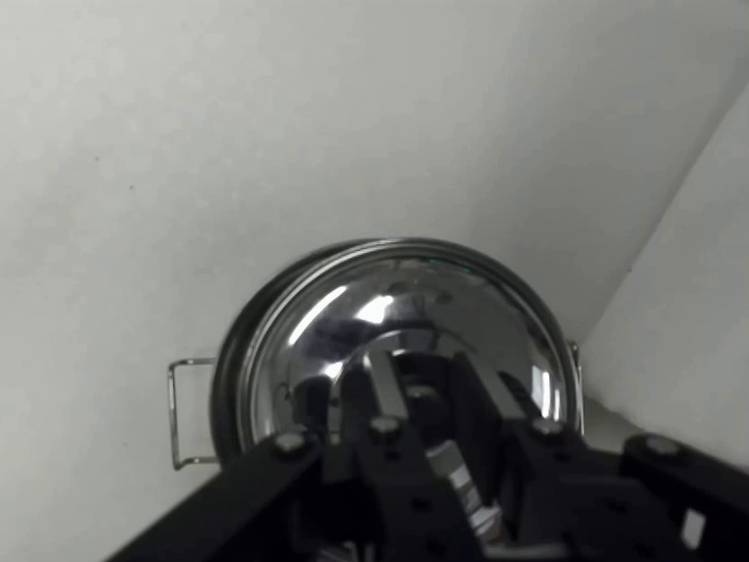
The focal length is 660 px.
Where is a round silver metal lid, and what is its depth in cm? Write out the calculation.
Location: (403, 297)
Edge pixels: (248, 348), (560, 330)
Span in the image = √((560 - 248)² + (348 - 330)²) = 313 px
Actual span ≈ 9.5 cm
Depth = focal length × actual span / span in the image = 660 × 9.5 / 313 = 20.0 cm
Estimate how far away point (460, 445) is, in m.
0.172
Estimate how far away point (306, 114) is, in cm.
23.2
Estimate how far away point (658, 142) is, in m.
0.238
